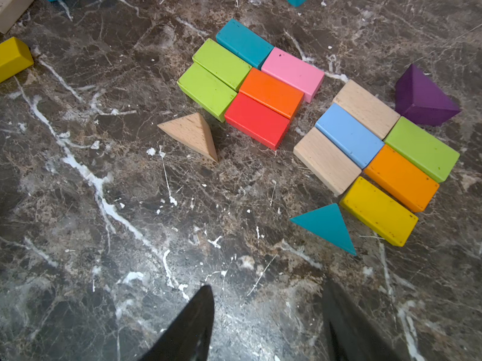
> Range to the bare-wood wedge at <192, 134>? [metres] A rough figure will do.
Estimated at 0.18 m.
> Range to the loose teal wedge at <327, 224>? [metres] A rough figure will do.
Estimated at 0.16 m.
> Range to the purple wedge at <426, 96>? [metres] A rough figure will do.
Estimated at 0.18 m.
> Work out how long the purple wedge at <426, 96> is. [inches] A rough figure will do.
About 2 in.
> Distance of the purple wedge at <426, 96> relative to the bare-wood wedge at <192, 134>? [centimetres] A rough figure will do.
The distance is about 21 cm.
